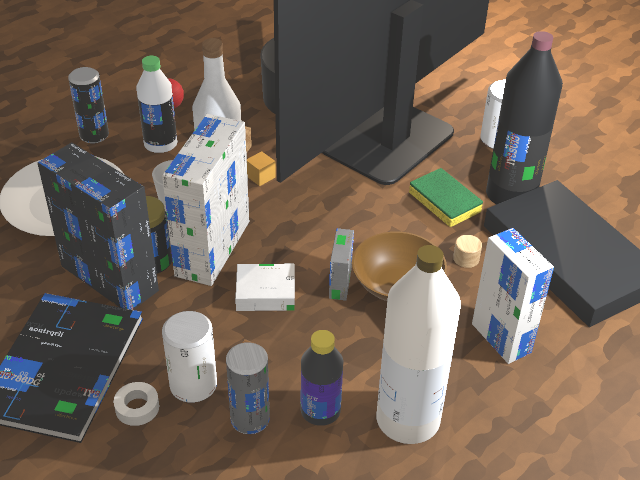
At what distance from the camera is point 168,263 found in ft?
4.93

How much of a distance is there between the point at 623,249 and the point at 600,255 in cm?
4.2

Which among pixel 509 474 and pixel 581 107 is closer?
pixel 509 474

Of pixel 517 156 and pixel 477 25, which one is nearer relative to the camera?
pixel 517 156

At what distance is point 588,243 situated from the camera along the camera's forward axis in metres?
1.51

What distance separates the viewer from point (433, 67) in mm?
1767

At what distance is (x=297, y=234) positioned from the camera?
1576mm

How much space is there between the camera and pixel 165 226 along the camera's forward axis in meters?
1.45

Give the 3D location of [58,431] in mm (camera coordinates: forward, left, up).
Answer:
(1265, 346, -253)

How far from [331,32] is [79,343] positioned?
592 millimetres

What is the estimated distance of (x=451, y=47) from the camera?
178.7cm

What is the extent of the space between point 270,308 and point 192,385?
0.671 ft

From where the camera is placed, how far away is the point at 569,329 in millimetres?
1434

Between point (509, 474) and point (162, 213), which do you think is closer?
point (509, 474)

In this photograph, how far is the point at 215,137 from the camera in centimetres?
142.4

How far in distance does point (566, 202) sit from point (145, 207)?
2.277ft

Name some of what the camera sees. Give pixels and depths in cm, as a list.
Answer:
- cylinder (467, 251): 150.3 cm

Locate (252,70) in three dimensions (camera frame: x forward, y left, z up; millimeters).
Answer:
(1926, 136, 341)
